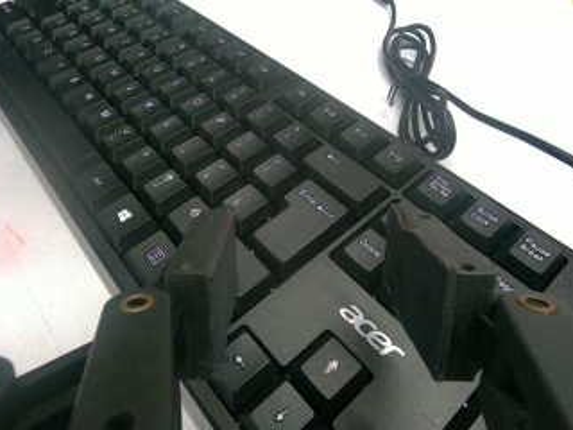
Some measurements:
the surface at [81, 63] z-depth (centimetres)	21
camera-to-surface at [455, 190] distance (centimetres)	15
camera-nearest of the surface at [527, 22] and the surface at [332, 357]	surface at [332, 357]
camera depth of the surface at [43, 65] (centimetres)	21
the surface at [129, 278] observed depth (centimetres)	13
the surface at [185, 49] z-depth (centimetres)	21
